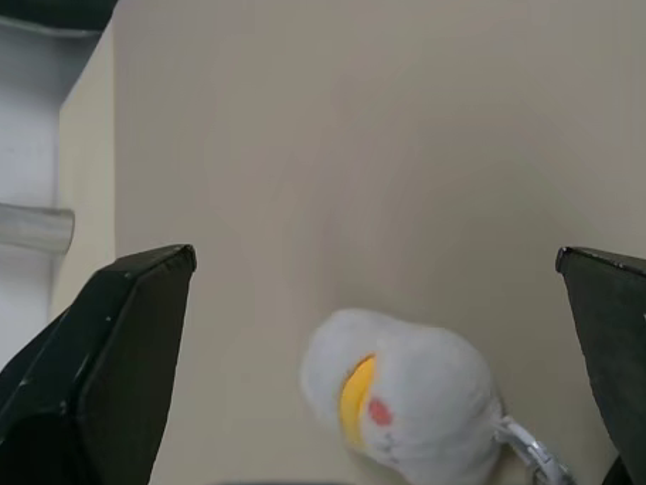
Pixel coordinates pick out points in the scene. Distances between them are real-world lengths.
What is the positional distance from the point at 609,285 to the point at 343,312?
133mm

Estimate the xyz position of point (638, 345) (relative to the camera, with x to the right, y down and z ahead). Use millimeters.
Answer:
(44, 14, 78)

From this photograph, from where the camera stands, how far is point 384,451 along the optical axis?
16.9cm

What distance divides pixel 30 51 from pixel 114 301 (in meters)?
0.894

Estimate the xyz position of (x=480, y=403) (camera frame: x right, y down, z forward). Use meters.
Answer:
(0.045, 0.046, 0.162)

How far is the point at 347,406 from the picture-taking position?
18.2cm

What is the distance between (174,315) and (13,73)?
85.4cm

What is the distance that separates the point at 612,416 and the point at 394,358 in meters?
0.091

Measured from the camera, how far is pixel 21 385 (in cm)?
6.2

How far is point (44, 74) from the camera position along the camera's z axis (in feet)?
2.662

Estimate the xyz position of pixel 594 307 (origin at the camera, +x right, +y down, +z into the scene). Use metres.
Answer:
(0.044, 0.011, 0.091)

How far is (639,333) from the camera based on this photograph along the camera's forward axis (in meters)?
0.078

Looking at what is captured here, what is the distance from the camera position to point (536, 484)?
0.153 metres

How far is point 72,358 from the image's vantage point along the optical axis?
0.063 metres

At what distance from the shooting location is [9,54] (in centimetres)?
80.0

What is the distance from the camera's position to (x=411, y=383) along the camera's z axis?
0.543 ft
